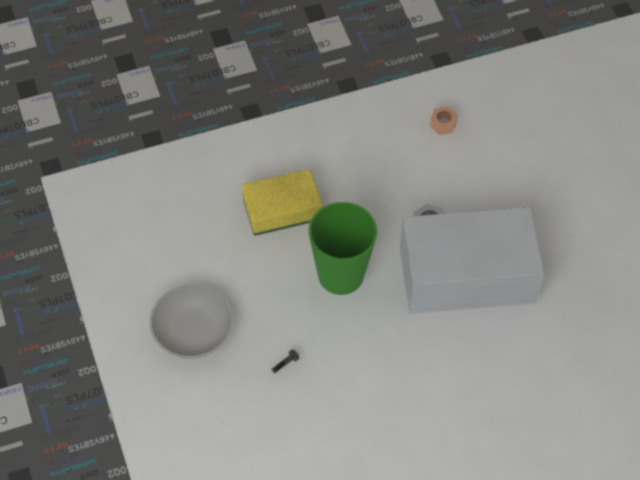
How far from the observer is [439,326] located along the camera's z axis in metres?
1.762

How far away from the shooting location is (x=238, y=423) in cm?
169.3

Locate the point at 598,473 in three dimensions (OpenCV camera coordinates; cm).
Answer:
(31.8, 26.7, 166.5)

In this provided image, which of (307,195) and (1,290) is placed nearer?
(307,195)

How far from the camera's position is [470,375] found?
1.728 m

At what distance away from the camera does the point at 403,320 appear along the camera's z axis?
5.792 ft

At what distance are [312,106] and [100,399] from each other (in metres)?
0.890

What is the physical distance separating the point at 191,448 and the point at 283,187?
353 mm

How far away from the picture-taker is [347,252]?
180.0 cm

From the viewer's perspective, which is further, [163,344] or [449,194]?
[449,194]

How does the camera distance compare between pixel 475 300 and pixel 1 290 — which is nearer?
pixel 475 300

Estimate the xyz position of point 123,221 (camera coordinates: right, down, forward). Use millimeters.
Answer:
(-247, -23, 1835)

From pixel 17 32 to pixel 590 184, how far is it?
5.083ft

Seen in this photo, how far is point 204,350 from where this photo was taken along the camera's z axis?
173.2 centimetres

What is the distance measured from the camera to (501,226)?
1751mm

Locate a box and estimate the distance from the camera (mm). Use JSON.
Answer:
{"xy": [470, 260], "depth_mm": 1726}

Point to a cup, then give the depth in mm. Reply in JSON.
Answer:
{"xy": [342, 240], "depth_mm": 1783}

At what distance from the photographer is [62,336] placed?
2655 millimetres

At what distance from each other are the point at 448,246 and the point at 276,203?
226 mm
